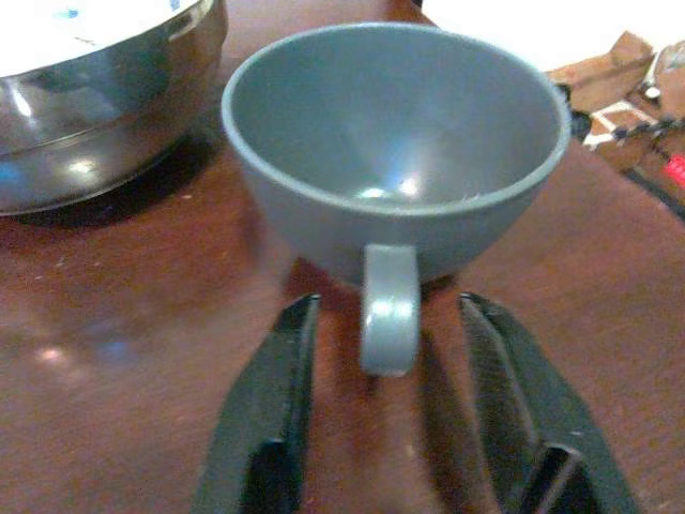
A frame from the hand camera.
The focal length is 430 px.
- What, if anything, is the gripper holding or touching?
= The gripper does not appear to be holding anything, as its jaws are open.
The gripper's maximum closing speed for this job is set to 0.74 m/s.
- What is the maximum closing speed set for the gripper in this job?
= 0.74 m/s
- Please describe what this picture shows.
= A grey cup with its handle facing the camera sits on a glossy reddish-brown surface between the open jaws of a dark gripper, with a shiny metallic bowl at the left.
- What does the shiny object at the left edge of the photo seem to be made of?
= It seems to be made of metal.
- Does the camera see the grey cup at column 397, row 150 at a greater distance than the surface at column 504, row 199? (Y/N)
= Y
